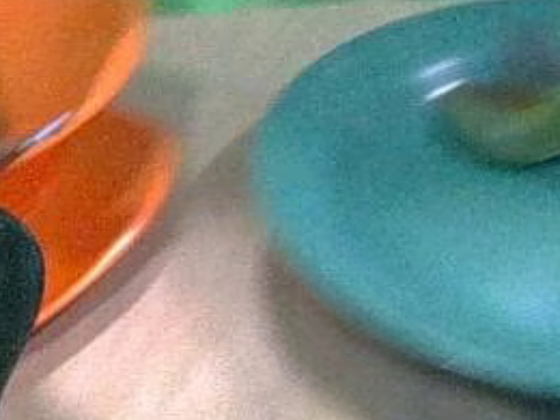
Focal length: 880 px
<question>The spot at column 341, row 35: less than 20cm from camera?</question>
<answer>No</answer>
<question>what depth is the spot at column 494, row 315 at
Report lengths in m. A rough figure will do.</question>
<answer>Roughly 0.26m</answer>
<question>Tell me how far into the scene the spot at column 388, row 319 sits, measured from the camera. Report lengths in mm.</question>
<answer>Roughly 232mm</answer>
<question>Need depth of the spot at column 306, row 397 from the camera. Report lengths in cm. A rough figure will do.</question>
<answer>Roughly 25cm</answer>
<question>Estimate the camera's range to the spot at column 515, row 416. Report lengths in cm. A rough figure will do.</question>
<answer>Roughly 23cm</answer>
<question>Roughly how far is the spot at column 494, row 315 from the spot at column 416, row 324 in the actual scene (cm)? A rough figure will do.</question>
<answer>Roughly 4cm</answer>
